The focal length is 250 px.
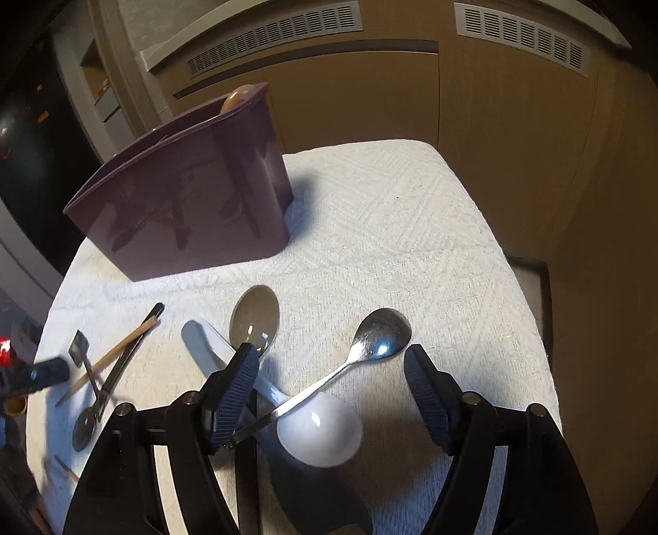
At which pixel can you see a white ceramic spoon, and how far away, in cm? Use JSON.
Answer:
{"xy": [321, 432], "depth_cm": 9.7}

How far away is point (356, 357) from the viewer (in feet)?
0.411

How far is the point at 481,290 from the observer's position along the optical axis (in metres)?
0.134

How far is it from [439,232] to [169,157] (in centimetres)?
17.7

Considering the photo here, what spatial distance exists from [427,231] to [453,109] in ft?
1.485

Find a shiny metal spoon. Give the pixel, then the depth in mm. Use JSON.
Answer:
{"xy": [383, 333], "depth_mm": 126}

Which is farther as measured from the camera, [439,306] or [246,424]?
[439,306]

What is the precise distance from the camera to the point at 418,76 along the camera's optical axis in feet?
1.246

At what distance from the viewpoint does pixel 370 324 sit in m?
0.131

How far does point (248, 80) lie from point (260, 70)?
0.179 ft

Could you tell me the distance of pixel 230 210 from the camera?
0.141 m

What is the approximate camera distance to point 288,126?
62.1 centimetres

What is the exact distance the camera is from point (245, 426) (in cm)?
10.5

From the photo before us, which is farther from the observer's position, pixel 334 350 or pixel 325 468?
pixel 334 350

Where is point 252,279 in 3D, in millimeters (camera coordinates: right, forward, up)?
(-53, 169, 0)

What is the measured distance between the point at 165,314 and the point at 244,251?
0.267 ft

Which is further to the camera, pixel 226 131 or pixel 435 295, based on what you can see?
pixel 435 295

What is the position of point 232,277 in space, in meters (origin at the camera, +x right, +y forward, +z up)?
(-0.069, 0.173, 0.001)

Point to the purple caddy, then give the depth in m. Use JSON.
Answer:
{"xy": [185, 214], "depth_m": 0.138}

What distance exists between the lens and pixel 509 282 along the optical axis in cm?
13.3
